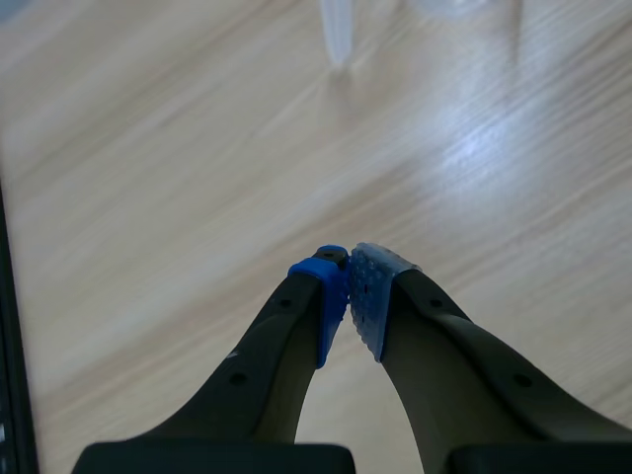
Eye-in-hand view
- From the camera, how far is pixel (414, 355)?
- 3.8 inches.
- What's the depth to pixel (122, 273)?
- 10.4 inches.
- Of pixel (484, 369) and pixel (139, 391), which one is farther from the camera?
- Pixel (139, 391).
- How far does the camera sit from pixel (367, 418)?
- 7.6 inches.
